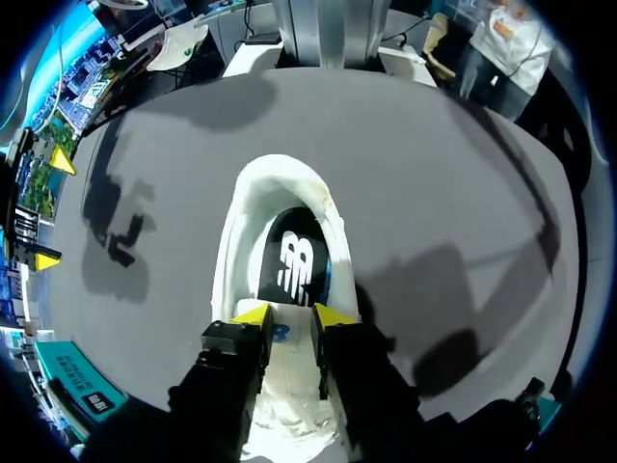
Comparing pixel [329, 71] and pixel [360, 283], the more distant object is pixel [329, 71].
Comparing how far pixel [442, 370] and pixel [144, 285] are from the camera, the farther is pixel [144, 285].
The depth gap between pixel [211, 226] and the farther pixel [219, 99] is 47 millimetres.
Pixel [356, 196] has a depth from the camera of 208 millimetres.
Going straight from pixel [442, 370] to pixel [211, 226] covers 322 millimetres.
